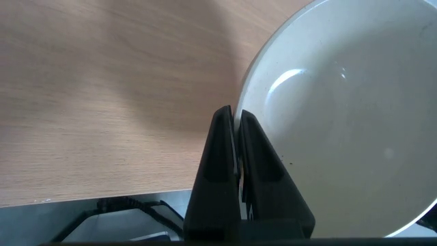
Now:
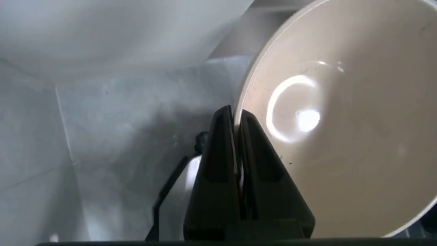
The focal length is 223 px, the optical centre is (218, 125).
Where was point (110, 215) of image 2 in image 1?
out of view
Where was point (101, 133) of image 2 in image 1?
out of view
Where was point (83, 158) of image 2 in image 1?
out of view
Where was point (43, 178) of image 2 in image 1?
out of view
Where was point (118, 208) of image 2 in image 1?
out of view
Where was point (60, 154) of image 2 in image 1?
out of view
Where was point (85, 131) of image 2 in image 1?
out of view
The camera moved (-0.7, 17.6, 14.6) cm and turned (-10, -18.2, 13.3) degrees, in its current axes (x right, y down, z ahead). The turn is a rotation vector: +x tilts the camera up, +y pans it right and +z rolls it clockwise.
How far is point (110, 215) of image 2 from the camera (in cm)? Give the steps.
Match in image 1: out of view, so can't triangulate
Depth by eye ≈ 69.3 cm
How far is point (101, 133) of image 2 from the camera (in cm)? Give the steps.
Match in image 1: out of view, so can't triangulate
Depth by eye ≈ 66.5 cm
